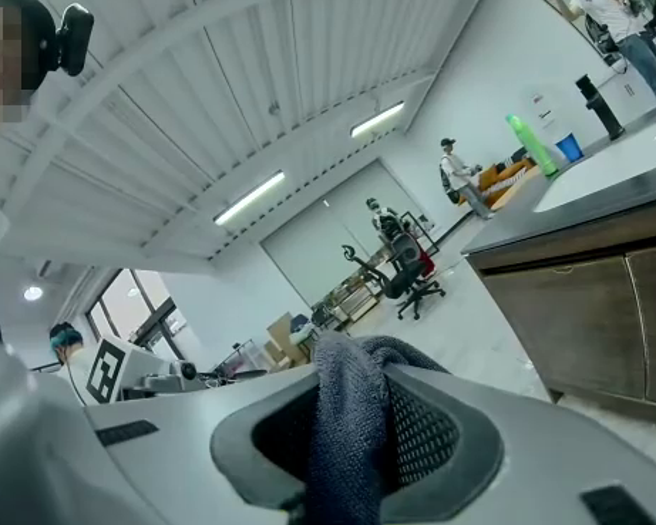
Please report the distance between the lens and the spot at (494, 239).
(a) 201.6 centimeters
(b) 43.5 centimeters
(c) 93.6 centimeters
b
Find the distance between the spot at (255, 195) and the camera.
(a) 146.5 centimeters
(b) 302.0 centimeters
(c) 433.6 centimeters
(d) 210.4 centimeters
b
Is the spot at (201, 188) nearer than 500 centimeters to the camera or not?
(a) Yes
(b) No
a
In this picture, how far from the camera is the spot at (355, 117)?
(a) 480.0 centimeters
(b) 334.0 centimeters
b
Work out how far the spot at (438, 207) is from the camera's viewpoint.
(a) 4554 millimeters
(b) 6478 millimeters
a
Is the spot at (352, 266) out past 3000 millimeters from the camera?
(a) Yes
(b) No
a
